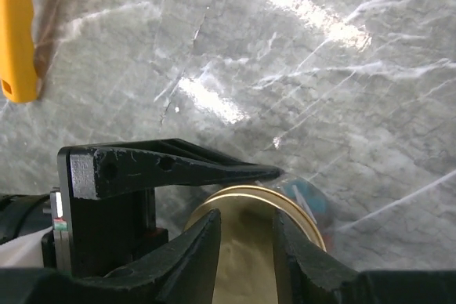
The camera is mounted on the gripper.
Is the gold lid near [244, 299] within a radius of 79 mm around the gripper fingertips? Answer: Yes.
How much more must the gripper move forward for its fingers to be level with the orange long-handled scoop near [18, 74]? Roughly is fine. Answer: 160 mm.
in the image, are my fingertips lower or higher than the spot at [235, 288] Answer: Higher.
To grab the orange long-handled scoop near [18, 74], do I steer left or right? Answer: Left.
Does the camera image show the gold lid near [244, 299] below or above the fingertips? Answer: Below.
